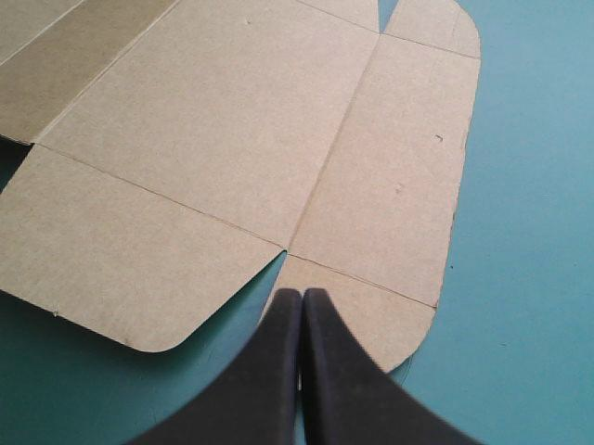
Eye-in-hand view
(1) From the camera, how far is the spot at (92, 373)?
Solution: 24 centimetres
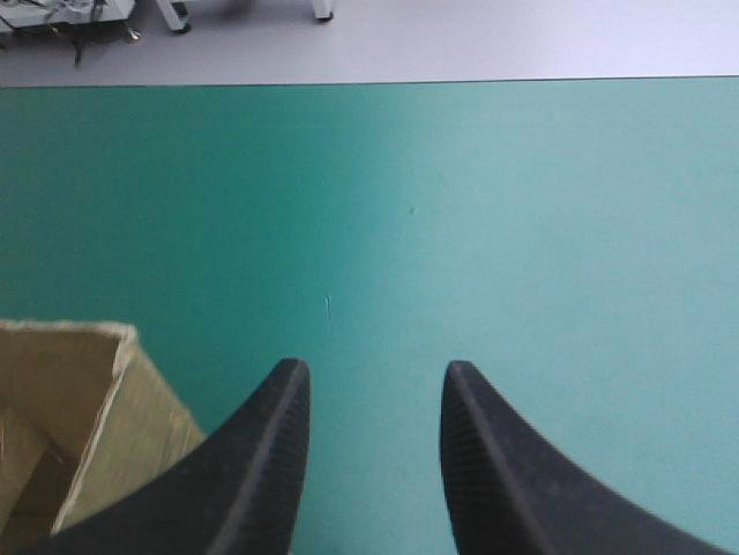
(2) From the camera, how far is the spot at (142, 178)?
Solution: 50 centimetres
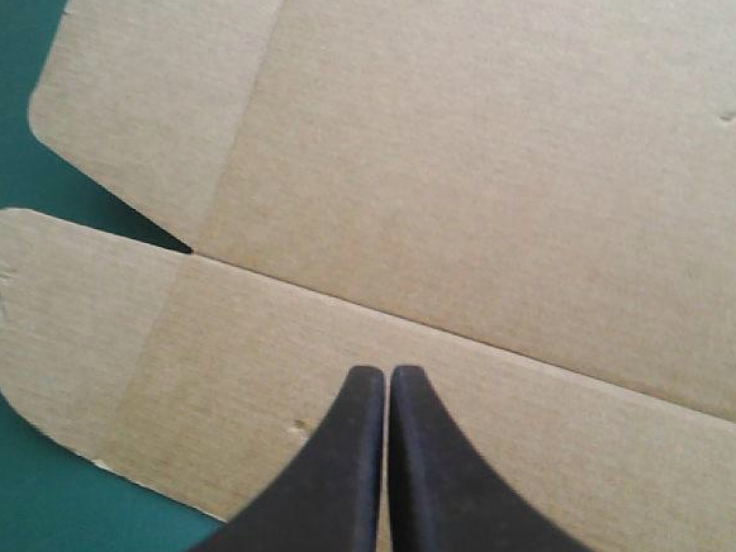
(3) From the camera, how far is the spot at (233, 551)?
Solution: 6 centimetres
